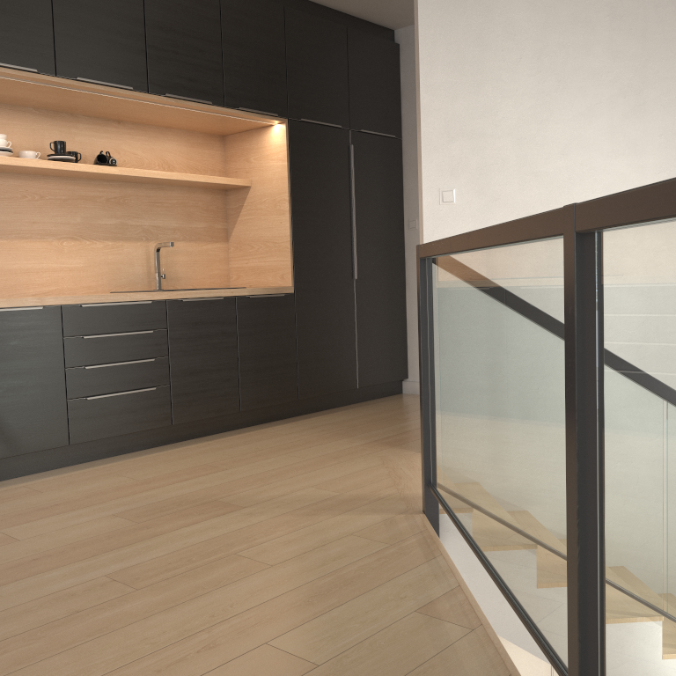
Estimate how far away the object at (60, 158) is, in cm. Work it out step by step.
Edges: (47, 156), (75, 159)
True span: about 15.5 cm
Apparent span = sqrt((75 - 47)^2 + (159 - 156)^2) = 28 px
Focal length: about 780 px
Distance = focal length * true span / apparent span = 780 * 15.5 / 28 = 431.8 cm
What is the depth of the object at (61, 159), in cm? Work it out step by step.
Edges: (47, 157), (76, 159)
True span: about 15.8 cm
Apparent span = sqrt((76 - 47)^2 + (159 - 157)^2) = 29 px
Distance = focal length * true span / apparent span = 780 * 15.8 / 29 = 425.0 cm
